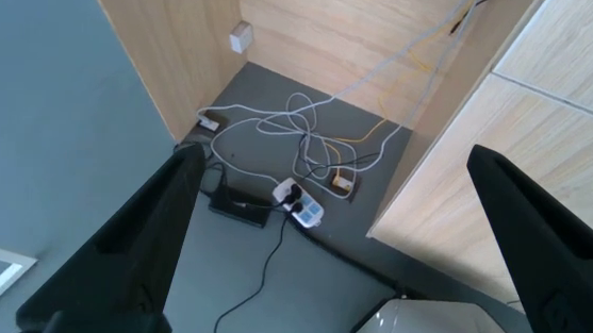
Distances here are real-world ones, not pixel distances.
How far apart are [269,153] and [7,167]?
0.796 metres

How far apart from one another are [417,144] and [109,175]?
937 millimetres

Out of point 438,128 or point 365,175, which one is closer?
point 438,128

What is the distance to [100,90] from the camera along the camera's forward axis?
1.292 metres

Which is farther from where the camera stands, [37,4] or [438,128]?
[37,4]

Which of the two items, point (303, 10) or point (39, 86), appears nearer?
point (303, 10)

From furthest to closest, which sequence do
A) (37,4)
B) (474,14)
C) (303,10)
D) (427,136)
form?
(37,4) > (303,10) > (474,14) > (427,136)

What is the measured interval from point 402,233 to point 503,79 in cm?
57.6

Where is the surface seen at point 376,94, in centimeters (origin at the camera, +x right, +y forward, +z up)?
(27.3, 120.2, 24.7)

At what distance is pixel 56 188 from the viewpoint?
3.665 ft

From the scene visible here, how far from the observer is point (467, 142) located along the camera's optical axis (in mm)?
565

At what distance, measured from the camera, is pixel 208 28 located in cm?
109.0

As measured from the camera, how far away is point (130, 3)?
0.821 m

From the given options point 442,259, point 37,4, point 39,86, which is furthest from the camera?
point 37,4

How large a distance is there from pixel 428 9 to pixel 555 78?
56.5 centimetres

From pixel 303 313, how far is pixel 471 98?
764 millimetres

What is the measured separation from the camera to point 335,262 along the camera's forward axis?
107.4 centimetres

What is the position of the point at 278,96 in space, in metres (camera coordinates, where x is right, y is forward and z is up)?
(-0.064, 1.306, 0.257)

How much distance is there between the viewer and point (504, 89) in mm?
457

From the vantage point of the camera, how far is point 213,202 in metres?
1.104

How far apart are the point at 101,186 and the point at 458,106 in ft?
3.454

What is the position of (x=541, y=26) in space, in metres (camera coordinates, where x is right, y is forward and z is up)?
(0.266, 0.374, 0.152)

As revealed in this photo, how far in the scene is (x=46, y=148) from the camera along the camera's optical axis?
46.25 inches
